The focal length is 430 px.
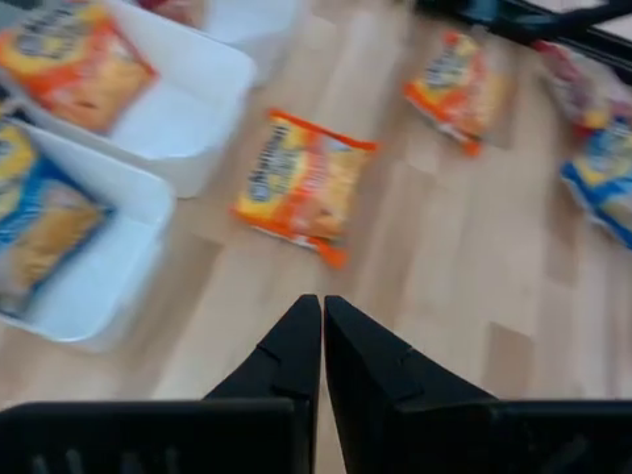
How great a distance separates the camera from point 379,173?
48.7 cm

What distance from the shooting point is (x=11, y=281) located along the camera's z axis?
0.999 feet

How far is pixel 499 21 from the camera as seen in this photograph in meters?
0.639

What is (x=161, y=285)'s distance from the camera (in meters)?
0.373

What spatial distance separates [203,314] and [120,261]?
0.088 m

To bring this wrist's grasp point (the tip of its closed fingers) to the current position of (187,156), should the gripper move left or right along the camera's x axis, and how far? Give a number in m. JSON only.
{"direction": "left", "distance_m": 0.107}

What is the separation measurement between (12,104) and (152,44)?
0.492 ft

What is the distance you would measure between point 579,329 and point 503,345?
0.090m

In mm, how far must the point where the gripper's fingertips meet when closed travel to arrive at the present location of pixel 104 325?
227

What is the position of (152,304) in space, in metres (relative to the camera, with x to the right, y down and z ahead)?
(-0.144, 0.060, 0.363)

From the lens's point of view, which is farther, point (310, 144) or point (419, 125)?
point (419, 125)

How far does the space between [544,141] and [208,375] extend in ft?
1.640

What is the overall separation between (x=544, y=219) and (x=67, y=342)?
49.5cm

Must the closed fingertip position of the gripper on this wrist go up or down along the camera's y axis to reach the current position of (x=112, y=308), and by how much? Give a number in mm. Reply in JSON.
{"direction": "down", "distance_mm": 29}

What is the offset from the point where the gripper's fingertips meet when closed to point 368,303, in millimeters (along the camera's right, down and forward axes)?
(47, 43, 301)

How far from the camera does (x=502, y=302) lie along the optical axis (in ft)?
1.456

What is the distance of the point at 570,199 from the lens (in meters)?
0.530

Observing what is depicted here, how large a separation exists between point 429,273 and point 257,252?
0.575 feet

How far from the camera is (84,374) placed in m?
0.326

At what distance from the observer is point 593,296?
471 millimetres

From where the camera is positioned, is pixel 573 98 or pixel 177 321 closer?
pixel 177 321

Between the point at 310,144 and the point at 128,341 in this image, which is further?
the point at 310,144

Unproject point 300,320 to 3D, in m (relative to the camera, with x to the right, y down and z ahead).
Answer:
(-0.003, 0.017, 0.089)

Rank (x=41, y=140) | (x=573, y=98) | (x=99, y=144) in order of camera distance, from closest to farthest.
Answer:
(x=41, y=140) < (x=99, y=144) < (x=573, y=98)

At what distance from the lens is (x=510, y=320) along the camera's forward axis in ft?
1.431

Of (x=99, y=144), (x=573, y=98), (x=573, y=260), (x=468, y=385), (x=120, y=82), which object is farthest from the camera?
(x=573, y=98)

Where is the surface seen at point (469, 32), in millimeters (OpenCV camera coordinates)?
(223, -300, 644)
